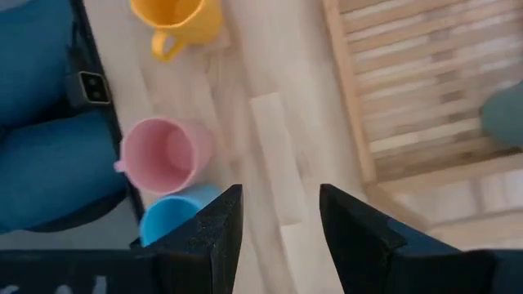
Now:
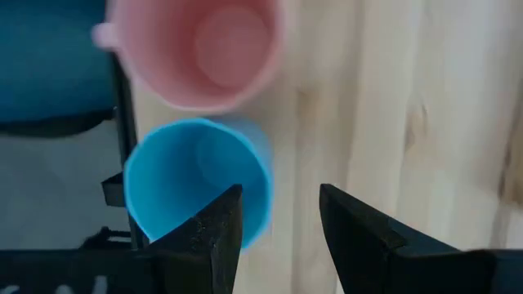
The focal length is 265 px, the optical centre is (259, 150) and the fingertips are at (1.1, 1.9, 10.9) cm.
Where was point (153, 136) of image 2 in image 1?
[150, 209]
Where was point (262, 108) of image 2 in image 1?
[211, 176]
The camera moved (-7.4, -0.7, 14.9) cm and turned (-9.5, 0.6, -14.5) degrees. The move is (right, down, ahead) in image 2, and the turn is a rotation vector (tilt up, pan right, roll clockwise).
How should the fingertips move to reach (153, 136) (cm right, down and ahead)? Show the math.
Same point in image 1: (150, 209)
Lens distortion: small, but the shift is too small to rely on once the turn is undone
Depth by eye: about 14.3 cm
Right of the camera = (x - centre x) * depth / focal length = (153 - 259) * 14.3 / 265 = -5.7 cm
Down from the camera = (y - centre y) * depth / focal length = (136 - 150) * 14.3 / 265 = -0.8 cm
Offset = (right, down, depth) - fingertips = (-5.7, -0.8, 14.3) - (1.1, 1.9, 10.9) = (-6.8, -2.7, 3.4) cm
If I closed now, would that point be between the fingertips? no
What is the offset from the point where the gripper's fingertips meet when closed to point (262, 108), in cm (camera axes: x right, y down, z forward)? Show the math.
Same point in image 1: (211, 176)
Lens distortion: small
Corrected for the turn = (211, 176) rotated by (9.5, -0.6, 14.5) degrees = (209, 119)
Parallax in x = 209 - 262 = -53 px
Pixels from centre = 209 - 259 = -50 px
Depth = (focal length * move right - pixels from centre * move ahead) / parallax = (265 * (-7.4) - (-50) * 14.9) / (-53) = (-1961 - (-745)) / (-53) = -1216 / (-53) = 22.9 cm
Right of the camera = (x - centre x) * depth / focal length = (262 - 259) * 22.9 / 265 = 0.3 cm
Down from the camera = (y - centre y) * depth / focal length = (108 - 150) * 22.9 / 265 = -3.6 cm
Offset = (right, down, depth) - fingertips = (0.3, -3.6, 22.9) - (1.1, 1.9, 10.9) = (-0.8, -5.5, 12.0) cm
If I closed now, would that point be between the fingertips? no
